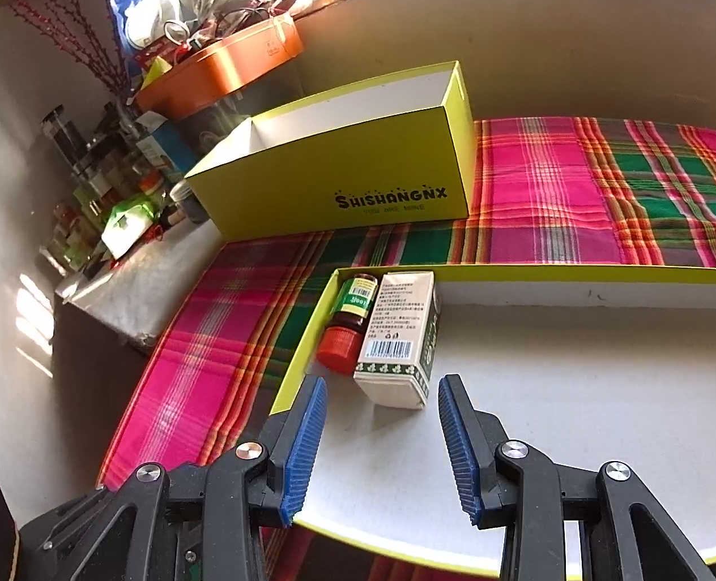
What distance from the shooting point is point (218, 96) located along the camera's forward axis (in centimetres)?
39.3

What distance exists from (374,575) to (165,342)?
0.923ft

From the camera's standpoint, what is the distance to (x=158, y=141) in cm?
45.3

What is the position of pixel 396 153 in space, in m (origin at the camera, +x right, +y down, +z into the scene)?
(0.027, -0.099, 0.238)

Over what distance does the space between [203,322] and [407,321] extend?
0.693ft

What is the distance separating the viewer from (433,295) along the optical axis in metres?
0.192

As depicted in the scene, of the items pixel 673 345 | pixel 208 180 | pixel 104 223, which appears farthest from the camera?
pixel 104 223

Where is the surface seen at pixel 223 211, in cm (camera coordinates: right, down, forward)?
(-14.2, -8.3, 34.4)

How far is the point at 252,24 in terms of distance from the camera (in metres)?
0.378

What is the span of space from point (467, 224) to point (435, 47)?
34.9 centimetres

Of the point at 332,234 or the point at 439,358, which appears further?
the point at 332,234

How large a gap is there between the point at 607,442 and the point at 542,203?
0.186 meters

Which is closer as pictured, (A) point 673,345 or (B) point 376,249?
(A) point 673,345

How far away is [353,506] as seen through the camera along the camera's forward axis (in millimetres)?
154

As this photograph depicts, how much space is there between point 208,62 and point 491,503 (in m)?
0.503

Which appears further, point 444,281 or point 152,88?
point 152,88

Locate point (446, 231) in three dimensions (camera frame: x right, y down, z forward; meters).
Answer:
(0.067, -0.046, 0.261)

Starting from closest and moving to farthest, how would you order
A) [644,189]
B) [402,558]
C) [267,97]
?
1. [402,558]
2. [644,189]
3. [267,97]

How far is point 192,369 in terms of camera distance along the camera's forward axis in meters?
0.269

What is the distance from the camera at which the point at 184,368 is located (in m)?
0.273

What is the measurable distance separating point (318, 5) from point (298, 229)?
418 millimetres

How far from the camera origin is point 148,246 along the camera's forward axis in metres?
0.513

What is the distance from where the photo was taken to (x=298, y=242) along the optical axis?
32.7cm
